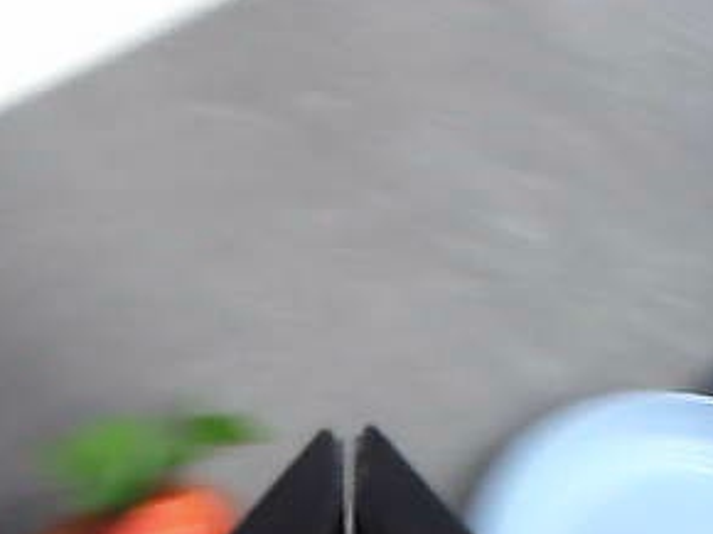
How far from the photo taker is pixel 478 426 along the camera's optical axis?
0.548m

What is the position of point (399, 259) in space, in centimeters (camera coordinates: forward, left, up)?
(61.8, -2.4, 0.4)

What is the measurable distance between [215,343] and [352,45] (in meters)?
0.254

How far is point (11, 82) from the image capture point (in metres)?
0.714

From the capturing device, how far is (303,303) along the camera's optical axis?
60.1 centimetres

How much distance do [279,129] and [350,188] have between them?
0.226 ft

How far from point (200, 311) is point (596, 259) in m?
0.217

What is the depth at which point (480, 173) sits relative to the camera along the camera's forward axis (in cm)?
66.0

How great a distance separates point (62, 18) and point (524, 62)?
0.301 meters

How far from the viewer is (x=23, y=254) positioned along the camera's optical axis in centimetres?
62.7

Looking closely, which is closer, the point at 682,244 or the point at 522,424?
the point at 522,424

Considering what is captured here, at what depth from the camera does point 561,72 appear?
71.5cm

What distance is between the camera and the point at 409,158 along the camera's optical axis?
670 mm

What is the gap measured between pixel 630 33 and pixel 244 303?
33.1 centimetres

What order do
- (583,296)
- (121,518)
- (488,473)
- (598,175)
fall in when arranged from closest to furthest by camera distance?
(121,518) → (488,473) → (583,296) → (598,175)

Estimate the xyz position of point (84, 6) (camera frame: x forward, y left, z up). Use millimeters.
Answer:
(719, 177, 170)

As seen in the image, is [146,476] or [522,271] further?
[522,271]

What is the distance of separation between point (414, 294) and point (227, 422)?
0.548ft

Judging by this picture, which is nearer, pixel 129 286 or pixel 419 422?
pixel 419 422

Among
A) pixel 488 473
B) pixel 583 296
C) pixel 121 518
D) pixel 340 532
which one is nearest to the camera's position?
pixel 340 532

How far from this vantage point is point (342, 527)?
10.8cm

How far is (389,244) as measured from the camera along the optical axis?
0.626 meters

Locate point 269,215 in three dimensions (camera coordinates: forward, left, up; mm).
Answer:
(644, 50, 30)
